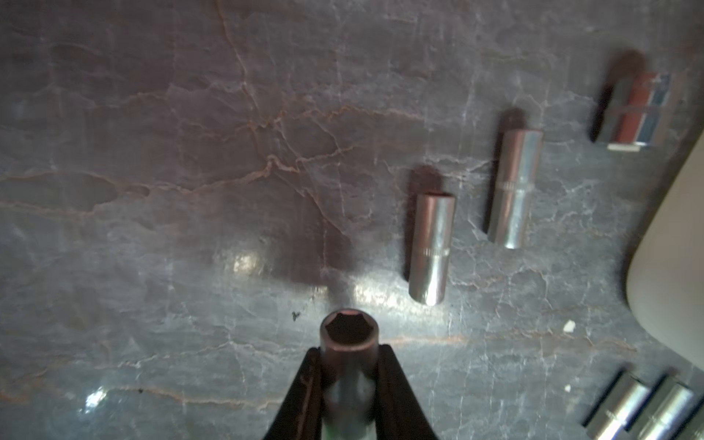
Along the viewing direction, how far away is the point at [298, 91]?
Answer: About 4.0 in
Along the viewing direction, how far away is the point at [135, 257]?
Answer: About 4.5 in
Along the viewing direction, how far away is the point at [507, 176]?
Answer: About 4.2 in
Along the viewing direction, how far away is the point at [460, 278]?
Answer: About 5.1 in
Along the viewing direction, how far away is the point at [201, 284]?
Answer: About 4.7 in
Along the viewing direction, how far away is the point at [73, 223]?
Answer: About 4.3 in
